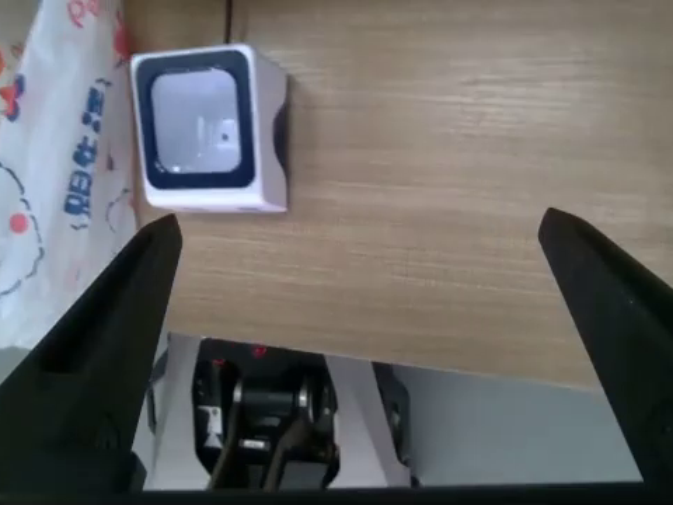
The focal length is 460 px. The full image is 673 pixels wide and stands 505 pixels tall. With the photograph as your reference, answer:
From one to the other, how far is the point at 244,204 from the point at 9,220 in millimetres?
159

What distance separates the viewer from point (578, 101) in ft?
1.008

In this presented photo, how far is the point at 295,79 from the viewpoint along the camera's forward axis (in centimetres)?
34.7

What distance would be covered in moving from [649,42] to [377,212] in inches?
8.09

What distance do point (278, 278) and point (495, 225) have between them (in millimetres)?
166

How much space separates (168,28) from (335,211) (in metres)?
0.207

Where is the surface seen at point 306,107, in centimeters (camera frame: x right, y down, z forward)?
(-2.3, -11.1, 34.6)

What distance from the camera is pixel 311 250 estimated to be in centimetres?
35.1

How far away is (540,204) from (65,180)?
33.8 cm

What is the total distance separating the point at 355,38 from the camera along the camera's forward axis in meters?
0.333

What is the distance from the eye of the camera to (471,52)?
0.317 meters

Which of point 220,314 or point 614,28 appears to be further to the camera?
point 220,314

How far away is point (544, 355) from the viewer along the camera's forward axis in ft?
1.064

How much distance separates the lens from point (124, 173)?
0.386m

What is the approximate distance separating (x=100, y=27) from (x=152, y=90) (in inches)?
2.97

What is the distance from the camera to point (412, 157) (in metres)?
0.331

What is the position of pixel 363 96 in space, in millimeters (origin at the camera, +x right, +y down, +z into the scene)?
(20, -115, 334)

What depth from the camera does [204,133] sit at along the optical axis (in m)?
0.319

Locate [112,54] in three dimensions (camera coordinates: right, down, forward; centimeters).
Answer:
(-17.8, -15.8, 35.6)
